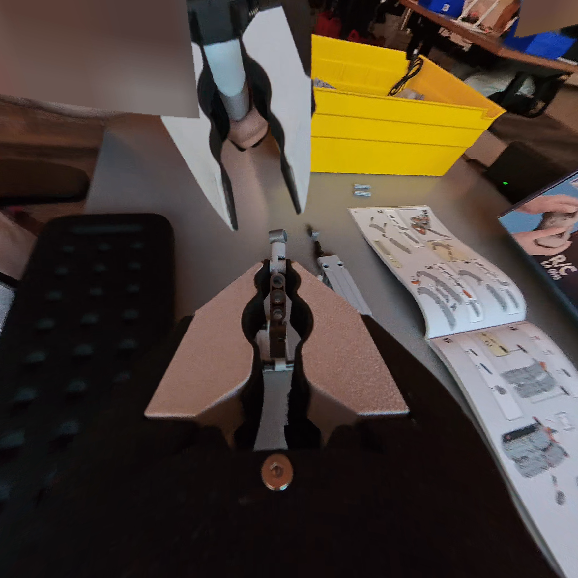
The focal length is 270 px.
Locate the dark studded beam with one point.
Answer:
[277, 299]

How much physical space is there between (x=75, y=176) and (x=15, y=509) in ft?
1.438

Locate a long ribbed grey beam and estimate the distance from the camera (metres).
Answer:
(338, 282), 0.250 metres

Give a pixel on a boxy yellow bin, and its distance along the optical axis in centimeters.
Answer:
(393, 135), 34.3 centimeters

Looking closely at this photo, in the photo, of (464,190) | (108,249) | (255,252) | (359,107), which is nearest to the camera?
(108,249)

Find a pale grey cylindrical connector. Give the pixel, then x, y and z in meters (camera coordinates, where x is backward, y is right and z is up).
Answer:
[277,238], at (-0.133, -0.006, 0.025)

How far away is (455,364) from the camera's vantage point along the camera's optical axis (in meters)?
0.220

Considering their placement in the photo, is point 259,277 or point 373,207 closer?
point 259,277

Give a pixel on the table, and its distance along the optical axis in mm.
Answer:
(325, 197), 338 mm

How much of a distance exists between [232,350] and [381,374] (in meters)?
0.044

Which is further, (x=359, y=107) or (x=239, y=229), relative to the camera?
(x=359, y=107)

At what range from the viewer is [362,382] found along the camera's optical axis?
0.238 feet

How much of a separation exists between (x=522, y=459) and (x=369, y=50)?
559 millimetres

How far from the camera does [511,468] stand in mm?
187

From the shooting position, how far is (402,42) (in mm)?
3745

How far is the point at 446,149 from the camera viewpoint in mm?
385

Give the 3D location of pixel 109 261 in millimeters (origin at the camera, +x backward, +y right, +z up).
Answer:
(-196, -136, 21)

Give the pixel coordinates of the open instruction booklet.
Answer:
[445, 279]

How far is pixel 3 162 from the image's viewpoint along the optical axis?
14.56 inches

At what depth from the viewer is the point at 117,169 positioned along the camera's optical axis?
28.8 cm

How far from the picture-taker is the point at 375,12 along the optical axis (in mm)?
2606

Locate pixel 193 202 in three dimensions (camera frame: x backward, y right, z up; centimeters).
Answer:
(-28.4, -10.4, 9.3)

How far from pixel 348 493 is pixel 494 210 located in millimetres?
488
